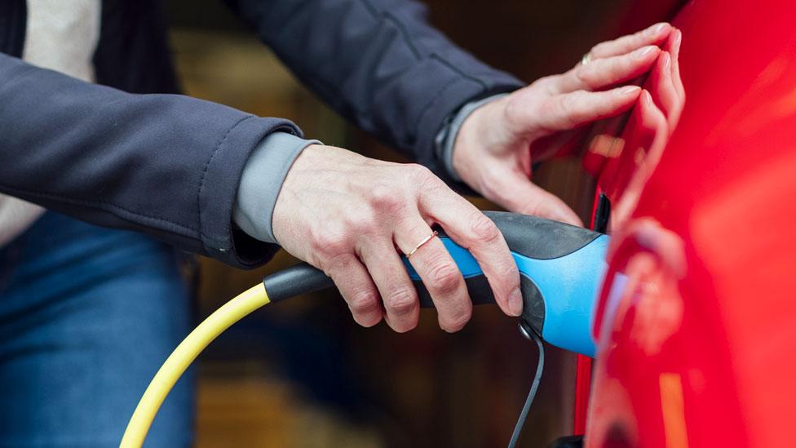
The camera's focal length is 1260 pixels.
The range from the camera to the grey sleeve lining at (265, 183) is 790mm.
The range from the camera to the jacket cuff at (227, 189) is 792mm.
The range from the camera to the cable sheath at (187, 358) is 819mm.
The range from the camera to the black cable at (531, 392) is 798mm.
